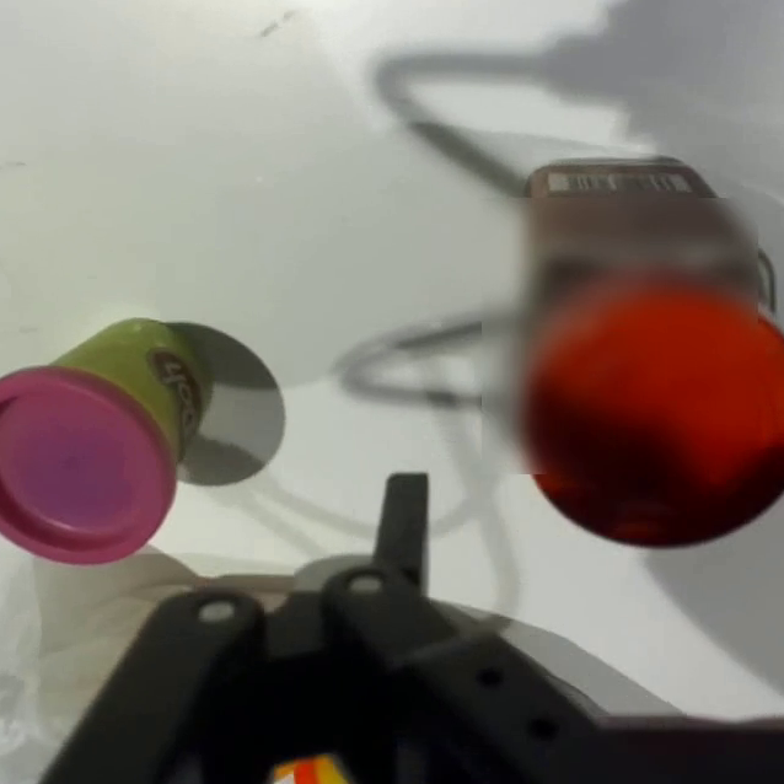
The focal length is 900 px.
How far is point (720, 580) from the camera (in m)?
0.28
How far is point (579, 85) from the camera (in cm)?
21.5
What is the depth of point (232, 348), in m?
0.25
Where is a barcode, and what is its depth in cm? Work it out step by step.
Location: (568, 183)
Opposite edges: (548, 182), (688, 183)
Size in pixels = √((688 - 548)² + (183 - 182)²) = 140 px
Actual size ≈ 3.0 cm
Distance = focal length · actual size / size in pixels = 900 · 3.0 / 140 = 19.3 cm
